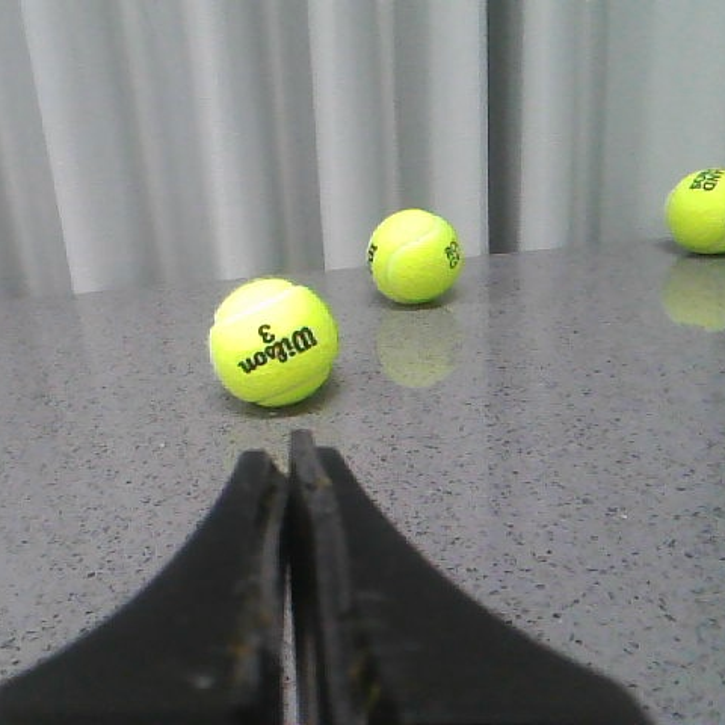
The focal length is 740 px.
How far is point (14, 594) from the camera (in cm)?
27.0
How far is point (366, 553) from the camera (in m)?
0.085
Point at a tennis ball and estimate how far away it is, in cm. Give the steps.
Pixel: (275, 331)
Endpoints: (213, 324), (333, 360)
Apparent span = sqrt((333 - 213)^2 + (360 - 324)^2) = 125 px
Real span ≈ 6.5 cm
Depth = focal length * real span / apparent span = 740 * 6.5 / 125 = 38.5 cm
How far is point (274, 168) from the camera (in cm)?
66.5
